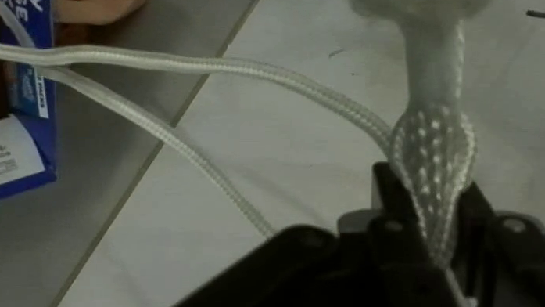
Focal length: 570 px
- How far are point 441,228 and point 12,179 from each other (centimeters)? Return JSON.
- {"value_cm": 37.9}
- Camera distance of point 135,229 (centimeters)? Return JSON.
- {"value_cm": 49.9}
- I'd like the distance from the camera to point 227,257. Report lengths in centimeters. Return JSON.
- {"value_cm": 43.1}
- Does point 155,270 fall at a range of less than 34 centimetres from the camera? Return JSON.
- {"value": false}
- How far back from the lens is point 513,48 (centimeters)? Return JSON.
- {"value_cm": 37.0}
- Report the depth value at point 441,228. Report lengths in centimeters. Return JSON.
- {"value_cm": 14.3}
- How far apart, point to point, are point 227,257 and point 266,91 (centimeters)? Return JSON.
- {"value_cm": 14.2}
